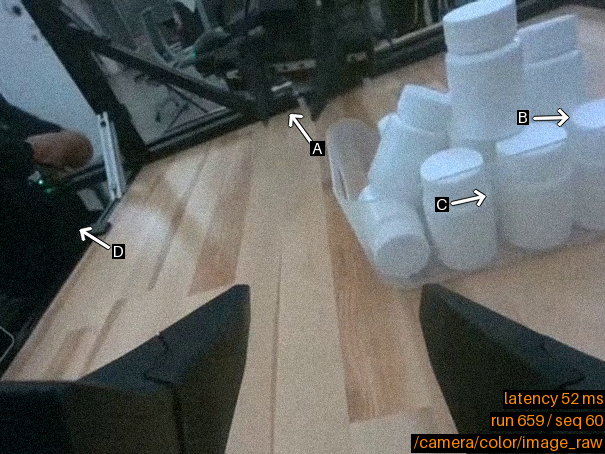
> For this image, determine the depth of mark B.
Around 255 millimetres.
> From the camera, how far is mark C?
Approximately 235 millimetres.
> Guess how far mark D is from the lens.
Roughly 559 millimetres.
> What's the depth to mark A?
About 654 millimetres from the camera.
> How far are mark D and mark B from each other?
I'd say 563 millimetres.
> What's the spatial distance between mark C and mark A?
465 millimetres or so.
